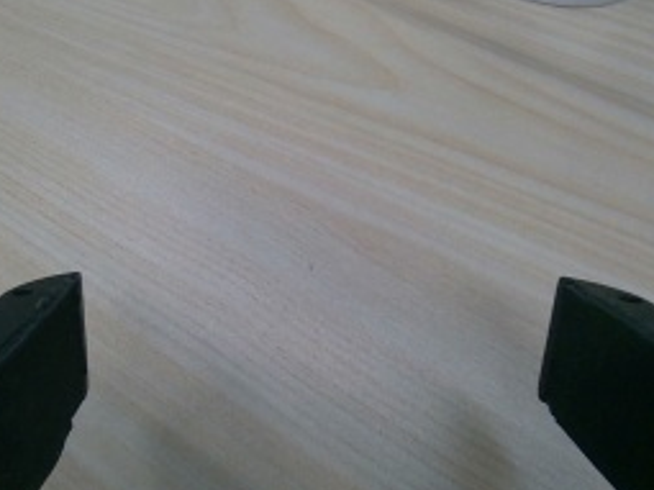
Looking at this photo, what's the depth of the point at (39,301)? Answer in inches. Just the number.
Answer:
3.0
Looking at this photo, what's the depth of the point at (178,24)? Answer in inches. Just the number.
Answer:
7.0
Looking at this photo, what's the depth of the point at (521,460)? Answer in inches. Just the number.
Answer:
4.5
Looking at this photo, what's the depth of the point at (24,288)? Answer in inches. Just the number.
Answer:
3.1
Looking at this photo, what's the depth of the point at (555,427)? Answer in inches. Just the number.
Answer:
4.7
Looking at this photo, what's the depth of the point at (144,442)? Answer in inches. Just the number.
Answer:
4.3
